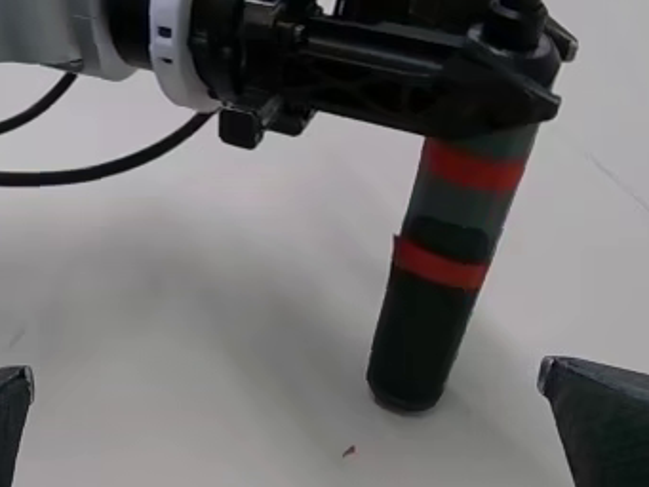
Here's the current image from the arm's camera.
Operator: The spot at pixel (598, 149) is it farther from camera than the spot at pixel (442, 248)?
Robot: yes
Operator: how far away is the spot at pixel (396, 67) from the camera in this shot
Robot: 8.3 inches
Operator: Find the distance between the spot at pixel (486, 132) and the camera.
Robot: 8.6 inches
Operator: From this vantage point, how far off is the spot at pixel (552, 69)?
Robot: 8.6 inches
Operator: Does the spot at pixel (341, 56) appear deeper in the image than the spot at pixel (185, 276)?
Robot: no
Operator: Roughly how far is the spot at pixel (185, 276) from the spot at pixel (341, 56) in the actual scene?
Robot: 6.6 inches
